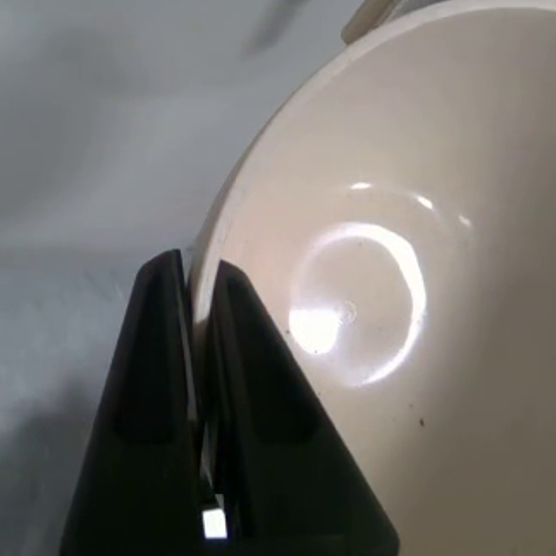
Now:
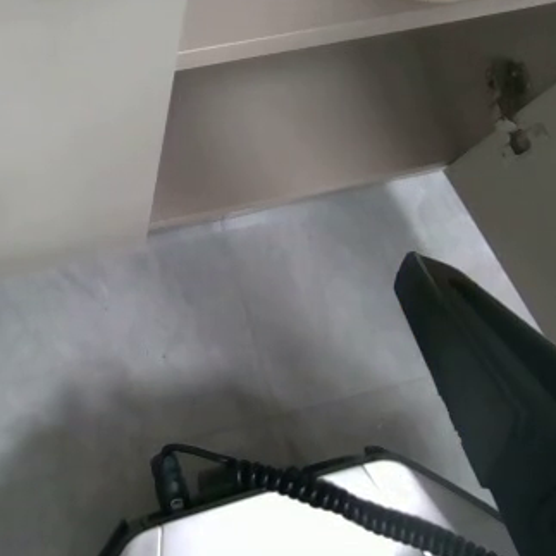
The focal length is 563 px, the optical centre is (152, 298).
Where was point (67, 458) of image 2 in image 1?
[62, 446]
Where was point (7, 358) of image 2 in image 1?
[21, 344]
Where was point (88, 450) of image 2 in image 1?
[83, 441]
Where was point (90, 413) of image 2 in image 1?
[89, 407]
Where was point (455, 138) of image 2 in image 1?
hidden
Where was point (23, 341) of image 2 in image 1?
[38, 330]
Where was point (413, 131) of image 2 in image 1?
hidden
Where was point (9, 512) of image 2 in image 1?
out of view
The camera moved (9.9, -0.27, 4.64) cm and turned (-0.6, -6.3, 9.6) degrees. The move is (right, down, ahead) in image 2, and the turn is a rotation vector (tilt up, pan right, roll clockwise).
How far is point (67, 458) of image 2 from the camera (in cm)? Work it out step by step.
In image 1: (62, 446)
Lens distortion: small
With the camera's turn undone = (62, 446) rotated by (0.6, 6.3, -9.6) degrees = (150, 446)
Shift in x = 150 - 67 = 83 px
Pixels from centre = 150 - 152 = -2 px
Depth = (focal length * move right - pixels from centre * move ahead) / shift = (563 * 9.9 - (-2) * 4.64) / 83 = (5573.7 - (-9.28)) / 83 = 5582.98 / 83 = 67.3 cm
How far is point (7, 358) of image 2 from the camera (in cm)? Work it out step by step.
In image 1: (21, 344)
Lens distortion: small
With the camera's turn undone = (21, 344) rotated by (0.6, 6.3, -9.6) degrees = (93, 353)
Shift in x = 93 - 7 = 86 px
Pixels from centre = 93 - 152 = -59 px
Depth = (focal length * move right - pixels from centre * move ahead) / shift = (563 * 9.9 - (-59) * 4.64) / 86 = (5573.7 - (-273.76)) / 86 = 5847.46 / 86 = 68.0 cm
